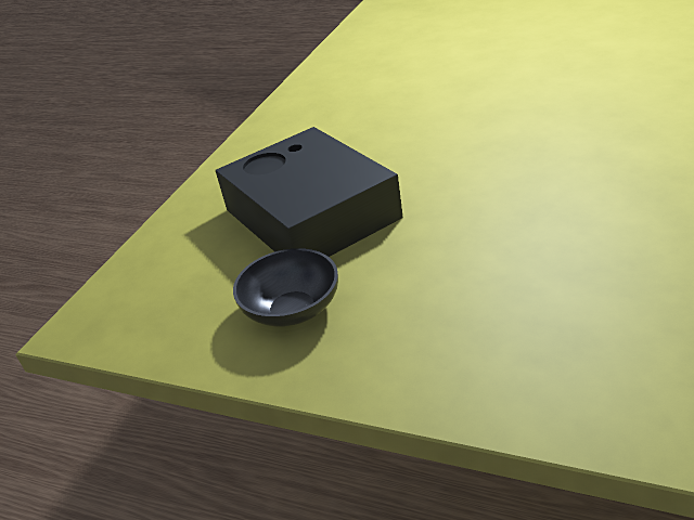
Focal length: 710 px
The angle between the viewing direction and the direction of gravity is 53 deg.
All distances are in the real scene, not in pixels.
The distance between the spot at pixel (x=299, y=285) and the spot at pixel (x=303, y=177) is 144 millimeters.
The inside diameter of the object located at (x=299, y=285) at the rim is 101 millimeters.
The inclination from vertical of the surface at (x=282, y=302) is 90 deg.
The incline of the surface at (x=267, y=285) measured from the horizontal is 39 deg.
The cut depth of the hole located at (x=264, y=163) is 5 millimeters.
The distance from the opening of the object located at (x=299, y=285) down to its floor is 34 millimeters.
